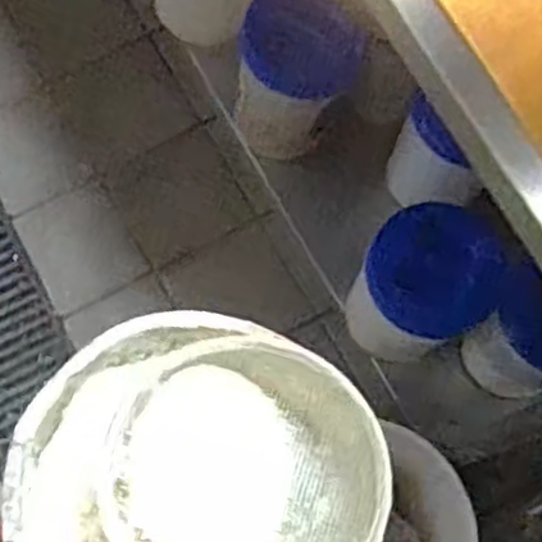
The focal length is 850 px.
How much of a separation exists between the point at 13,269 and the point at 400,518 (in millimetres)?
793

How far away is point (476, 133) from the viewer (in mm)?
656

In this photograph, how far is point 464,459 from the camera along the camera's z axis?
1.26 m

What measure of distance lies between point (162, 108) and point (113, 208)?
19.9cm

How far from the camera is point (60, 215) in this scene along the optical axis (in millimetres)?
1519

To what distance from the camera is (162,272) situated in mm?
1503

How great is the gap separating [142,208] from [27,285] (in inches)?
9.75

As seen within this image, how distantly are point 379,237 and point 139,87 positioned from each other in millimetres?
663

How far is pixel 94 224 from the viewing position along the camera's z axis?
4.964 ft

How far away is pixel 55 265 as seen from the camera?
150.2cm

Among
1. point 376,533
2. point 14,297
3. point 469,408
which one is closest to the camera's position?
point 376,533

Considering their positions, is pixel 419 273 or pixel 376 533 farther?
pixel 419 273

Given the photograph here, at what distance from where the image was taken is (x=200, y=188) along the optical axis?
1519 mm

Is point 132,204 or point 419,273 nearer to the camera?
point 419,273

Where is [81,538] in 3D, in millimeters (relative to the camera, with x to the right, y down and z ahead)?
(-139, 196, 606)

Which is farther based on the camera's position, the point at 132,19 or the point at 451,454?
the point at 132,19

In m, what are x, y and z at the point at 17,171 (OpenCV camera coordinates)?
(-0.465, -0.184, 1.546)

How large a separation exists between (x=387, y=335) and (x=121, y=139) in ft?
2.03

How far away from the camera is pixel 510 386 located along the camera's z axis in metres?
1.22

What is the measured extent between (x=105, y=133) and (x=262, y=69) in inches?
15.87

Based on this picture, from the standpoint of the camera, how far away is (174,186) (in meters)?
1.52

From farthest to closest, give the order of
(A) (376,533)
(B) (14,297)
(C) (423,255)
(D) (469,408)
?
1. (B) (14,297)
2. (D) (469,408)
3. (C) (423,255)
4. (A) (376,533)

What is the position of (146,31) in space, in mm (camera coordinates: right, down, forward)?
(-227, -434, 1567)
